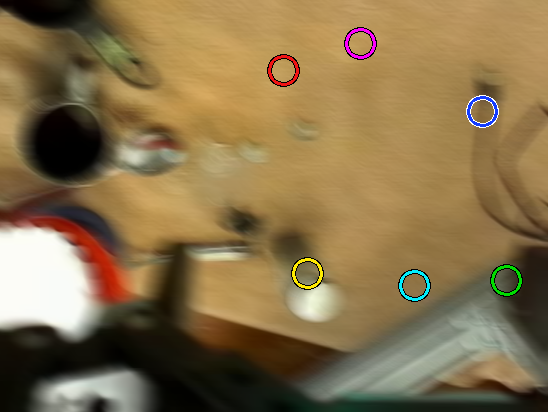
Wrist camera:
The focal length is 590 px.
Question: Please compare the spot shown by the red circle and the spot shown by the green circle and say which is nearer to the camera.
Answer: The spot shown by the red circle

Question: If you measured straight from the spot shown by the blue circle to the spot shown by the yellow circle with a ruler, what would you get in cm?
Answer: 26 centimetres

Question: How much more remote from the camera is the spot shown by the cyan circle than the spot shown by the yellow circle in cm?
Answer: 15 centimetres

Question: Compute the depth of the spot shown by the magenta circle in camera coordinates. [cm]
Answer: 59 centimetres

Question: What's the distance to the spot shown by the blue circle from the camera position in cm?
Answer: 65 centimetres

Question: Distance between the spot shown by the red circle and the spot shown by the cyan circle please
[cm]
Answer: 32 centimetres

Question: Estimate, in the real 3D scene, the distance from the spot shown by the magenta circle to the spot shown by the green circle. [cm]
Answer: 33 centimetres

